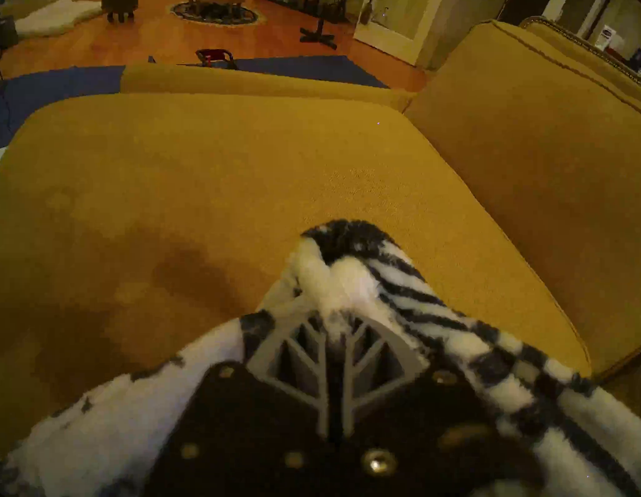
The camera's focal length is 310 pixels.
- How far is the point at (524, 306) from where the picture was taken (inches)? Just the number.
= 12.7
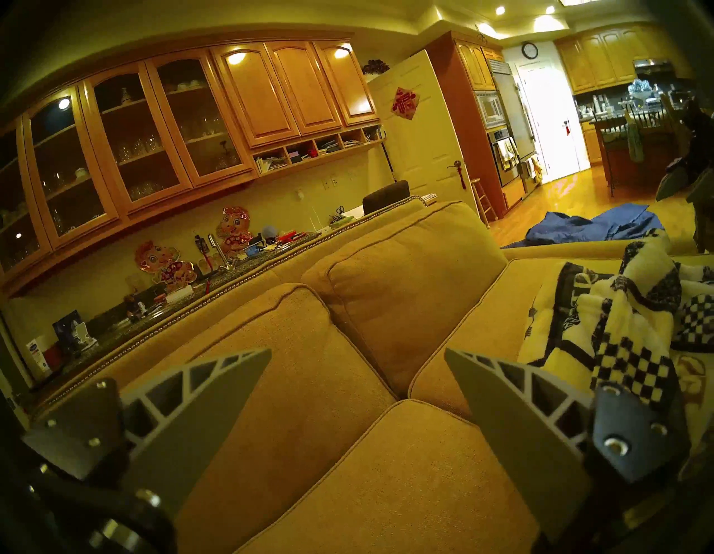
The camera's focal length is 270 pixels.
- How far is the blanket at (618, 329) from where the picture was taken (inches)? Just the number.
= 7.5
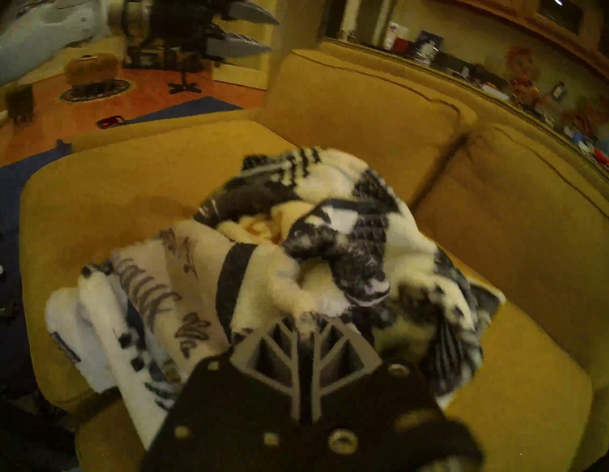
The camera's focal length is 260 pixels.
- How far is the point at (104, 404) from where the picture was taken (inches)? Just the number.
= 9.9
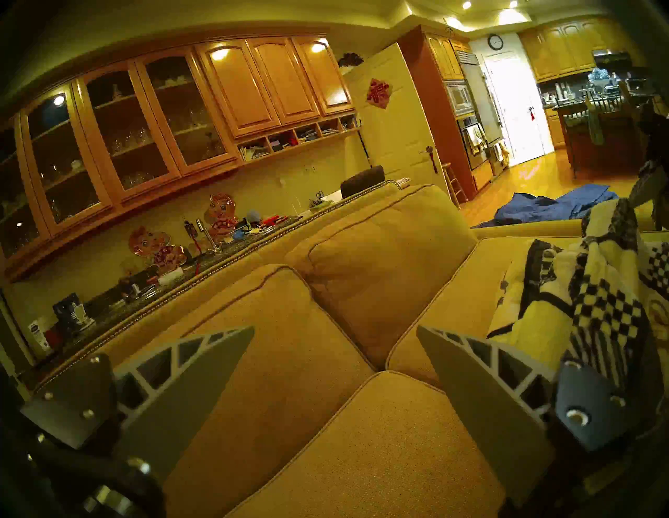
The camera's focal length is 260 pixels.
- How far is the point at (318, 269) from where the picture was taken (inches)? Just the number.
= 23.2
